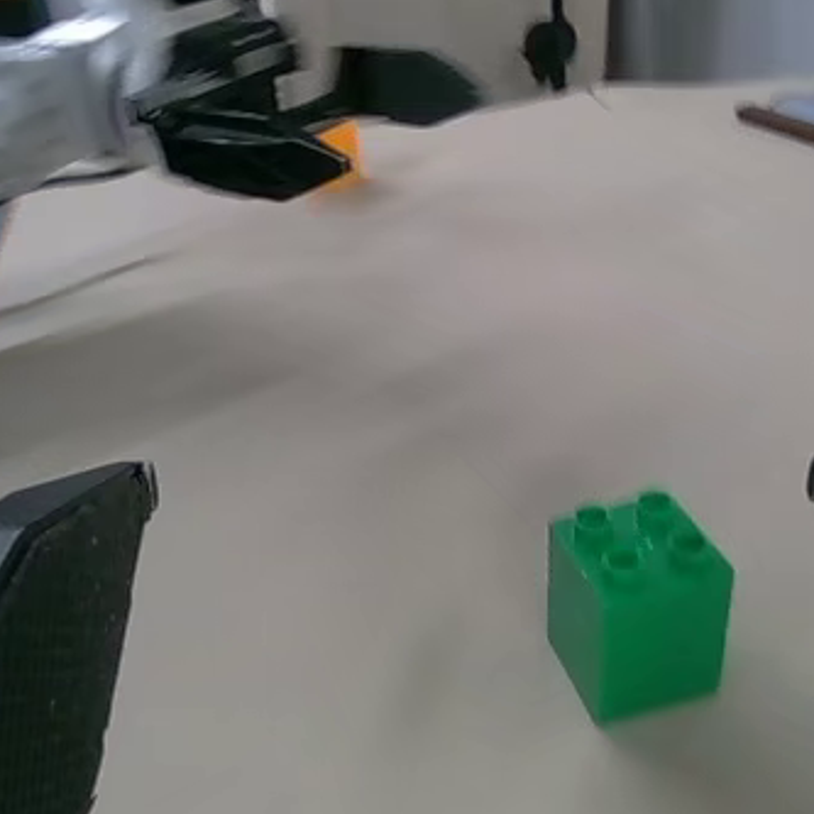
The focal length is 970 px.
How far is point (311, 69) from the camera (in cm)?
39.2
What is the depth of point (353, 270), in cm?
45.4
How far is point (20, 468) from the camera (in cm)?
32.6
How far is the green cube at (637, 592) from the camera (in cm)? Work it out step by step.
True size ≈ 4.9 cm
Edge pixels: (613, 505), (670, 708)
Size in the image = sqrt((670 - 613)^2 + (708 - 505)^2) = 211 px
Distance from the camera = focal length * true size / size in the image = 970 * 4.9 / 211 = 22.5 cm
